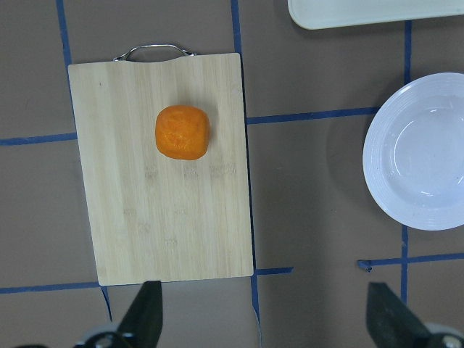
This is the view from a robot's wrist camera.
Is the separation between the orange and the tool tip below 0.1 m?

No

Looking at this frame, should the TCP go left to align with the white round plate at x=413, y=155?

No

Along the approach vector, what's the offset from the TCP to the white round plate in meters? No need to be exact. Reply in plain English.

Ignoring sideways offset, the white round plate is ahead of the fingertips along the gripper's axis by 0.35 m.

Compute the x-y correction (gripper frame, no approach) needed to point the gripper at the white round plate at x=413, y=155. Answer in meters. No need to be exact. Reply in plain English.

To line the gripper up with the white round plate at x=413, y=155 in its own frame, it should move 0.25 m to the right and 0.05 m up.

